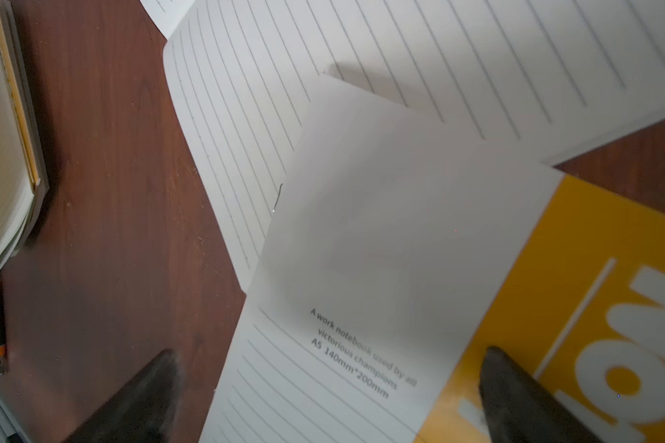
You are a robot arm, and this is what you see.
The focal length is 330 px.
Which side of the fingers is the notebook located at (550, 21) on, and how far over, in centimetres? 5.4 right
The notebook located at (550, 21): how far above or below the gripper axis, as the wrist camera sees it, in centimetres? 8.5 up
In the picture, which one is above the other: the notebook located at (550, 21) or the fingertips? the notebook located at (550, 21)
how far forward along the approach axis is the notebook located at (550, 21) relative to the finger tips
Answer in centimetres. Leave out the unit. 3.0
